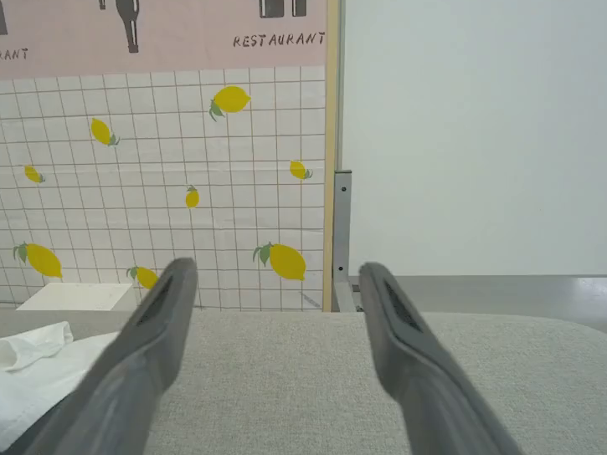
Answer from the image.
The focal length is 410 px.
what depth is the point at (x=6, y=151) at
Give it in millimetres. I'd estimate 867 millimetres.
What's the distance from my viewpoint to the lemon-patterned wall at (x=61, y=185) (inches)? Looks like 35.2 inches.
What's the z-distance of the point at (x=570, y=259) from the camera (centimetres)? I'd estimate 118.2 centimetres.
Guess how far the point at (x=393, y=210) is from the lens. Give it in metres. It's about 1.127 metres away.
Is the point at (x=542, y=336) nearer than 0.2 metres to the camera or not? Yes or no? No.
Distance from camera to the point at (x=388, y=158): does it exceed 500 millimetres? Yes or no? Yes.
